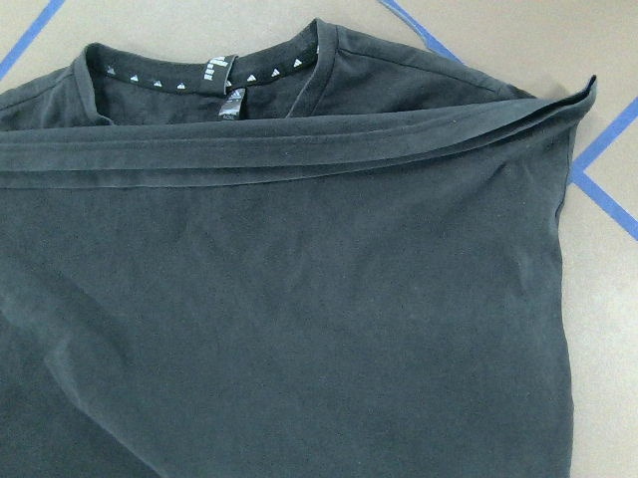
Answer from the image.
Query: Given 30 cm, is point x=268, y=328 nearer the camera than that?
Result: no
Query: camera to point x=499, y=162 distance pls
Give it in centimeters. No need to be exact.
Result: around 34 cm
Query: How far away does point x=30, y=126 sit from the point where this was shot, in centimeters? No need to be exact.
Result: around 38 cm
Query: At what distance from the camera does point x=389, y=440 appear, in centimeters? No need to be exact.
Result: around 35 cm
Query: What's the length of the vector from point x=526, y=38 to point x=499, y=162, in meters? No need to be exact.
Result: around 0.09 m
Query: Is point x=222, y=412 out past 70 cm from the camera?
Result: no
